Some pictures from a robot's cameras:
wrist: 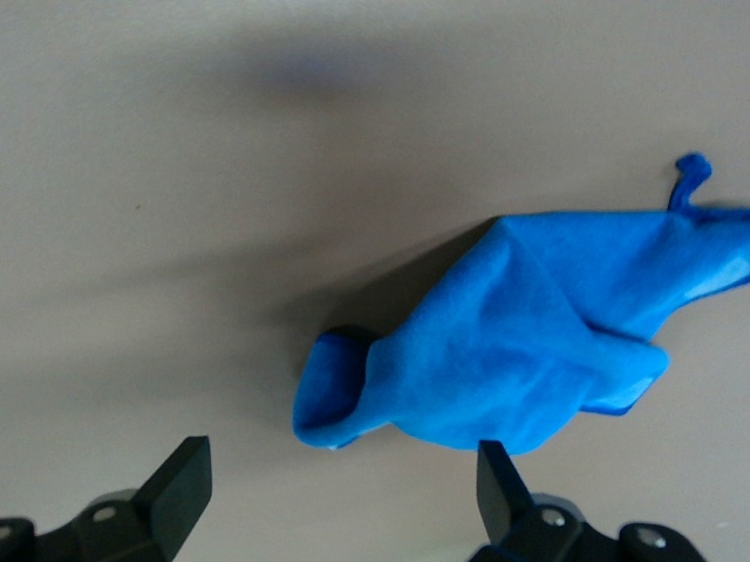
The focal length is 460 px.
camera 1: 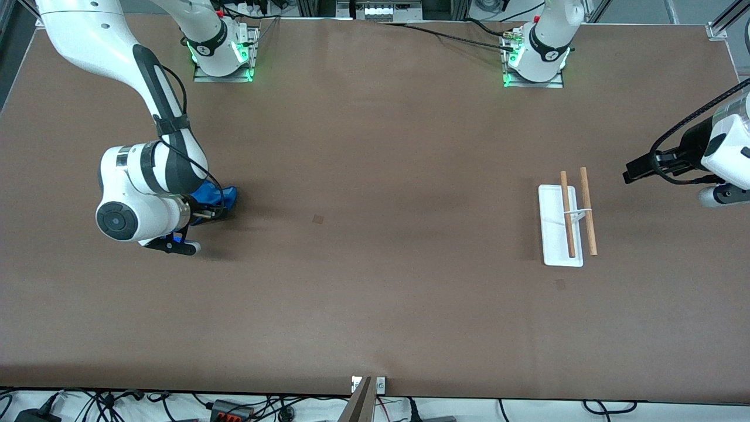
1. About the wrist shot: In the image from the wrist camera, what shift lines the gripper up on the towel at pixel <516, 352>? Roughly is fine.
About 8 centimeters right and 2 centimeters up.
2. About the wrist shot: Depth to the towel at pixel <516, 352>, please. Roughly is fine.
It's 22 centimeters away.
